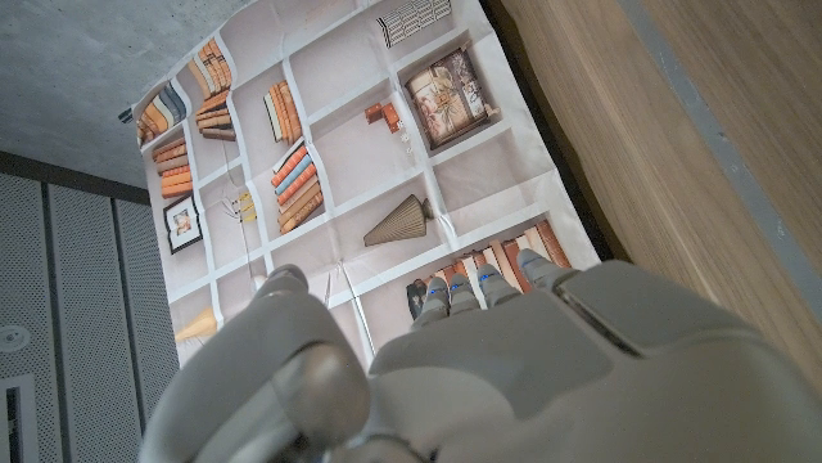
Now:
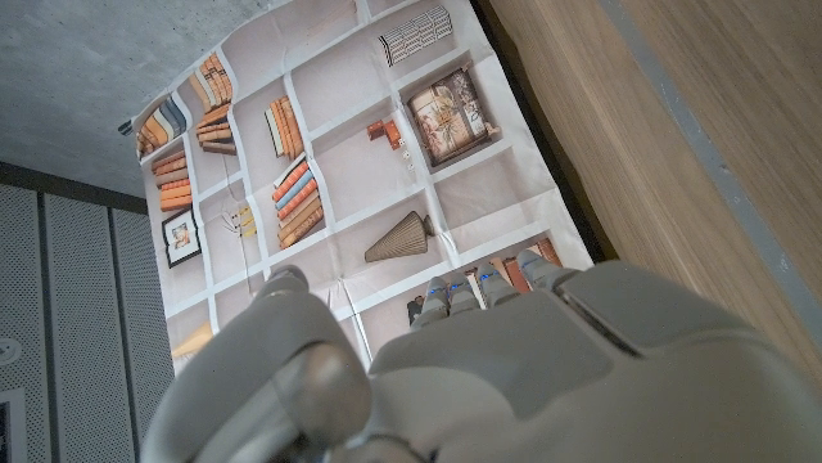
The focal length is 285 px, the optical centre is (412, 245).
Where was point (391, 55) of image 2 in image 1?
[389, 37]
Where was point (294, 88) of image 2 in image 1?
[293, 72]
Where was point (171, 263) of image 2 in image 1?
[173, 248]
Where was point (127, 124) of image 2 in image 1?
[128, 111]
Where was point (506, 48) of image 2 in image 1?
[505, 25]
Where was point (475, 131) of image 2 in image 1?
[474, 113]
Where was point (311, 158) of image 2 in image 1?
[309, 143]
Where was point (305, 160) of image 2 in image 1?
[303, 144]
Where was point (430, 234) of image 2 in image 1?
[429, 217]
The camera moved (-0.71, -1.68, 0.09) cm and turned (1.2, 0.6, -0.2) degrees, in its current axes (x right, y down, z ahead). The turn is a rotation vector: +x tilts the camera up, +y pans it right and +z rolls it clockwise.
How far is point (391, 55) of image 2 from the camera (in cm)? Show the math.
In image 1: (389, 37)
Lens distortion: small, but non-square pixels can throw off triangulation
Depth by eye: about 55.7 cm
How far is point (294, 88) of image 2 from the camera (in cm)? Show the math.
In image 1: (293, 72)
Lens distortion: small, but non-square pixels can throw off triangulation
Depth by eye: about 61.8 cm
